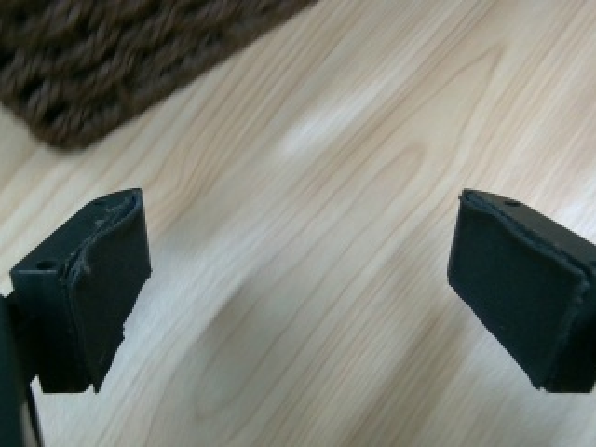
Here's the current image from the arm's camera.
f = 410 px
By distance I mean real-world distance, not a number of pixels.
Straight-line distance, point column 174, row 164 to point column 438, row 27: 11 centimeters.
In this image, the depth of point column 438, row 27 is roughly 16 centimeters.
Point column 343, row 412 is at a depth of 11 centimeters.
